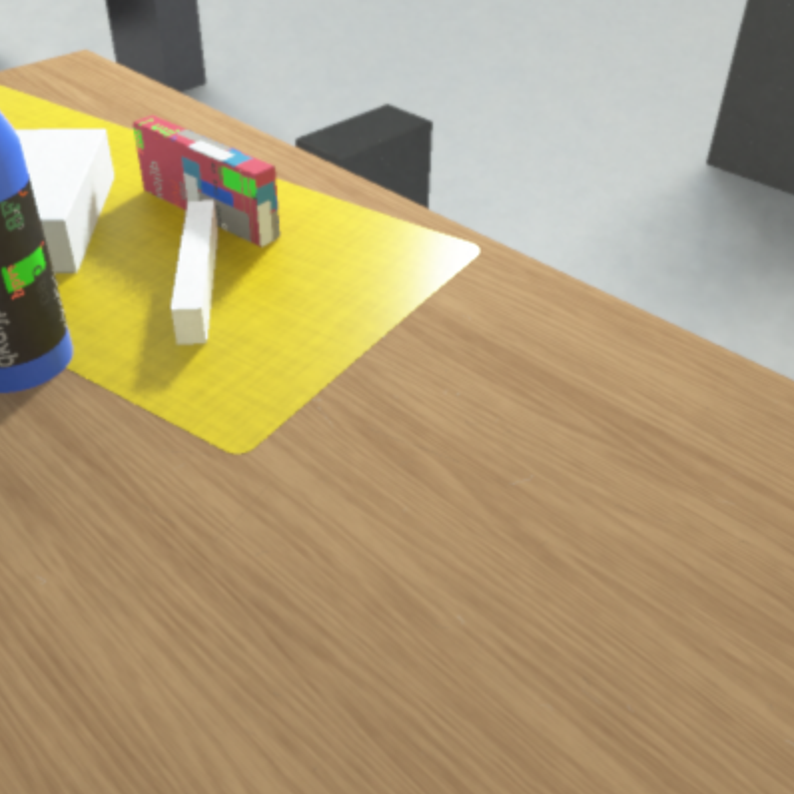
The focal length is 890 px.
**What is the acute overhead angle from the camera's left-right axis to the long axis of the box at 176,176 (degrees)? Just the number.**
40

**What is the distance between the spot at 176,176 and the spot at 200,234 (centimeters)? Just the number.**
7.6

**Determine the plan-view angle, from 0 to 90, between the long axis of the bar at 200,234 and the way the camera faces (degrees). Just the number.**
7

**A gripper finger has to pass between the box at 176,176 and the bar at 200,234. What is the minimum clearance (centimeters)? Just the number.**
0.5

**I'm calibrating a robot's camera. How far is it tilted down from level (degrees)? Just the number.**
40

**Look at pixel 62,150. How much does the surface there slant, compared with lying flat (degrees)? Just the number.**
0

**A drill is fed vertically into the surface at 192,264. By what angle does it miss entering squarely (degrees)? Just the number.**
0

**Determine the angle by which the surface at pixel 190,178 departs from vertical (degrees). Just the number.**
0

